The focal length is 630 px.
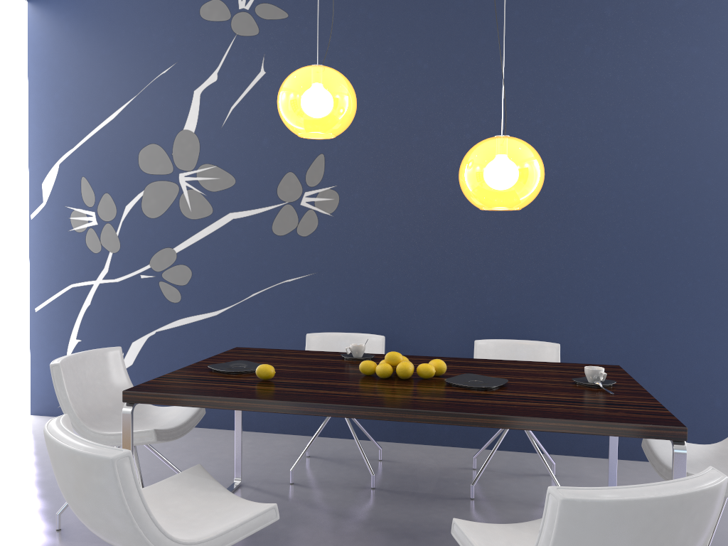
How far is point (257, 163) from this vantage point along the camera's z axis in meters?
4.51

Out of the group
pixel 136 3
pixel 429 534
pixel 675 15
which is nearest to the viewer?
pixel 429 534

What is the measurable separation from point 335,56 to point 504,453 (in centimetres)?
293

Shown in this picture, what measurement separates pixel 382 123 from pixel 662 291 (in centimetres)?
214

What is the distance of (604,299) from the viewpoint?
13.4 feet

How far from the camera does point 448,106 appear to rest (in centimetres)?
423

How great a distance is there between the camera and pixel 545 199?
4.13 meters

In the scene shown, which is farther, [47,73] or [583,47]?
[47,73]

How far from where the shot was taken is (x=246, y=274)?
4.56 metres

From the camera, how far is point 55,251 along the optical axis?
486 cm

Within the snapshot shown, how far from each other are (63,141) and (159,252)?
3.78ft

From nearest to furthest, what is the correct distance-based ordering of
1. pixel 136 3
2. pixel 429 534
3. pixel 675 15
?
pixel 429 534 < pixel 675 15 < pixel 136 3

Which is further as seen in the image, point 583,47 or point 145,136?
point 145,136

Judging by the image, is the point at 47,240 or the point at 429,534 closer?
the point at 429,534

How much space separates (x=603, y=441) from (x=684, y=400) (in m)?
0.56

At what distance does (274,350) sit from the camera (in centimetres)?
348

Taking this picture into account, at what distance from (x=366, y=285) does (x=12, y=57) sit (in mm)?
3464

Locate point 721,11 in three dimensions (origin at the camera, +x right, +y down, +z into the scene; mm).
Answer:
(2202, -1612, 3878)

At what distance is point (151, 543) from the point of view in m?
1.75

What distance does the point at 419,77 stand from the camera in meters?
4.26

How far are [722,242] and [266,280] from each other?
3.01m

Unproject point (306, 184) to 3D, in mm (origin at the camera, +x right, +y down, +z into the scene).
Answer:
(-403, -624, 4442)

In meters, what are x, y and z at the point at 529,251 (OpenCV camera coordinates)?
(1.09, -0.14, 4.16)
